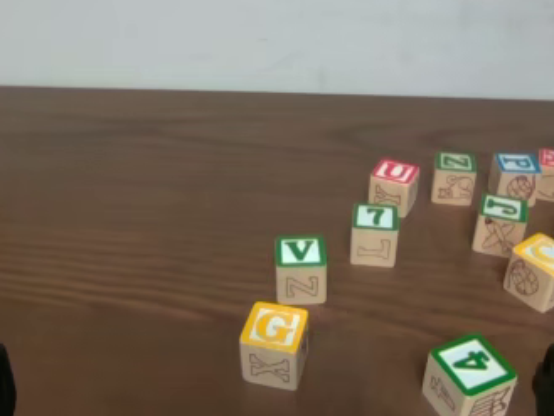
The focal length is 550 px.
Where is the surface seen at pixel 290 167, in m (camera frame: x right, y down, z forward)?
(0.012, -0.036, 0.481)

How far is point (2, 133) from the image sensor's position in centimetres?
55.9

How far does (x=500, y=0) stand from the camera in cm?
53.9

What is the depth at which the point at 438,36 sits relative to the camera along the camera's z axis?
0.57 metres

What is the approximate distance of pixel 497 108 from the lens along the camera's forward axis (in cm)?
57.0

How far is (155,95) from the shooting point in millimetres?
627

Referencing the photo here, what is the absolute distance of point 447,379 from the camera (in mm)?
263

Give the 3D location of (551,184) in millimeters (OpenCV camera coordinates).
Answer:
(209, -18, 417)

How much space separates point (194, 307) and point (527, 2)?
0.45 m

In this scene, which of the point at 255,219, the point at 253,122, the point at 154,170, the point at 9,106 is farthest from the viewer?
the point at 9,106

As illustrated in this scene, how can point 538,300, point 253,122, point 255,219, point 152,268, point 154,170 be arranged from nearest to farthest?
point 538,300 < point 152,268 < point 255,219 < point 154,170 < point 253,122

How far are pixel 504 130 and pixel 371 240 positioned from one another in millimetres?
249

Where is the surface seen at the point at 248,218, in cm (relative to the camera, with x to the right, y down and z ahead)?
(-2.2, 0.7, 42.2)

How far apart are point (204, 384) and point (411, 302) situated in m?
0.14

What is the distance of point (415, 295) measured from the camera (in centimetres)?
34.8

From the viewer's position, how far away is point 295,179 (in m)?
0.46

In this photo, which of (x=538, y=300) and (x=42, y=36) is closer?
(x=538, y=300)

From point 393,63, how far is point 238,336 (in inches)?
15.09

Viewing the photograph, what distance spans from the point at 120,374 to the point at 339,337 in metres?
0.12

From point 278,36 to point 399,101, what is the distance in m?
0.15

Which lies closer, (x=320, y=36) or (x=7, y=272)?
(x=7, y=272)

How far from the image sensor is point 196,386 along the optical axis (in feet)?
0.97
